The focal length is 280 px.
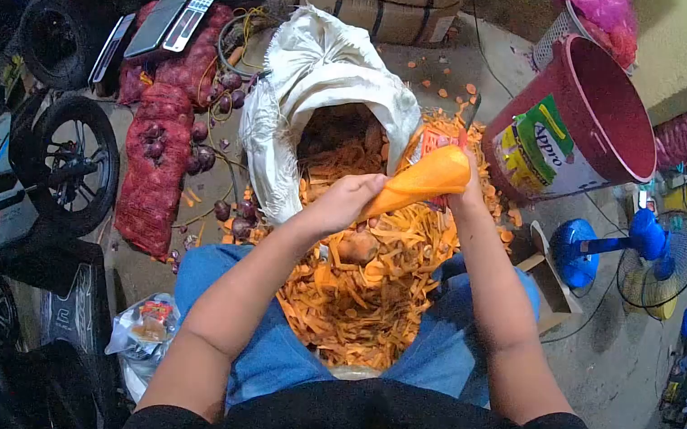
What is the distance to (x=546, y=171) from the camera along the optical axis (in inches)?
24.73

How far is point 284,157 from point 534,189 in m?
0.770

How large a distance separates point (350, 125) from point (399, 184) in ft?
1.625

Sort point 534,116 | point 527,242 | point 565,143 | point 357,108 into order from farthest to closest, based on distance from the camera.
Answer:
point 527,242
point 357,108
point 534,116
point 565,143

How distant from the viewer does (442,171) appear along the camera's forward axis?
1.003 ft

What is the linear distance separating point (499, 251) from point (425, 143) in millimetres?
184

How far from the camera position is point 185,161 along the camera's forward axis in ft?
2.691

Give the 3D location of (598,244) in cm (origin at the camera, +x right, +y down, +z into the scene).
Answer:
(114.9, 13.5, 86.0)

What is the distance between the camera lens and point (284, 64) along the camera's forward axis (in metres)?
0.585

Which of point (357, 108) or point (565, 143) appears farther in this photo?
point (357, 108)

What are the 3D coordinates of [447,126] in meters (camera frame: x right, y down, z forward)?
(0.369, -0.318, 0.917)

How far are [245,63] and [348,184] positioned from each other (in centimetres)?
93.1

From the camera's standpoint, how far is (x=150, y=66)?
767 millimetres

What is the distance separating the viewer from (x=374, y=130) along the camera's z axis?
74.3cm

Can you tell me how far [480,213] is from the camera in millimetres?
325

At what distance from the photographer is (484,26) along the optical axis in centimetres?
103.7

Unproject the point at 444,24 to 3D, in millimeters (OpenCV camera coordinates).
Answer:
(376, -741, 842)

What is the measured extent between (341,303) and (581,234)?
41.31 inches

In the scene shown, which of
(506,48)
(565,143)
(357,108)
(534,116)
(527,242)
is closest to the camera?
(565,143)

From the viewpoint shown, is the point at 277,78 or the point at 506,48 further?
the point at 506,48

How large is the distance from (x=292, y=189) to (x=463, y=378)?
1.797 ft

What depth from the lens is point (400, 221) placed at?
0.644m

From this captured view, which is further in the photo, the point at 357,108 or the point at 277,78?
the point at 357,108
